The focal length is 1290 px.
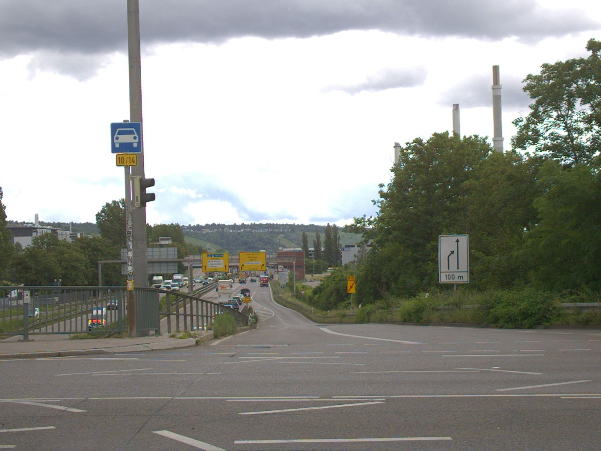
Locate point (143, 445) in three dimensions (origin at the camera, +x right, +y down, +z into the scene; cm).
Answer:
(-109, 152, 893)

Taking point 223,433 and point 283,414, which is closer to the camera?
point 223,433

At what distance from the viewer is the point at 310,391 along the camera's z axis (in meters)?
12.8

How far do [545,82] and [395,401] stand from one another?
47.9 metres

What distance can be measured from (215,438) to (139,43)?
19.5 m

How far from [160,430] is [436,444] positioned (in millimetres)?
2124

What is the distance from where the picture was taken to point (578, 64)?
180 ft

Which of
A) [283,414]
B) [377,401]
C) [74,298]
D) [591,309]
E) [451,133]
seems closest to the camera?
[283,414]

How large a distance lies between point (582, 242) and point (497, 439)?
118 ft

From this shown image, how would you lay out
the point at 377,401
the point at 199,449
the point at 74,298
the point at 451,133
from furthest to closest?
the point at 451,133 → the point at 74,298 → the point at 377,401 → the point at 199,449

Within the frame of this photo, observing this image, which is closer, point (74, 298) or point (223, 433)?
point (223, 433)

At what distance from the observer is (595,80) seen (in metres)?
54.6

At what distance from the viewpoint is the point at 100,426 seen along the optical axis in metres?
9.97

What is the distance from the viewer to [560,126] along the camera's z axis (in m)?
55.7

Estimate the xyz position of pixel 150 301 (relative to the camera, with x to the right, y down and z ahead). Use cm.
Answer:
(-303, 152, 2592)

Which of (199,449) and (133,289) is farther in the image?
(133,289)

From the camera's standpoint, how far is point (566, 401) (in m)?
11.4

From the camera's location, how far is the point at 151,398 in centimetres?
1208

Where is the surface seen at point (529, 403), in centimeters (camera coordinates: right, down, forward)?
(201, 155, 1131)

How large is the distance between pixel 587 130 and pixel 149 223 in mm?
34106

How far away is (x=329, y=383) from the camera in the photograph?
13.7m

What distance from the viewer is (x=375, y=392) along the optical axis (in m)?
12.5

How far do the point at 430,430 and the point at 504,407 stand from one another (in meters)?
1.61
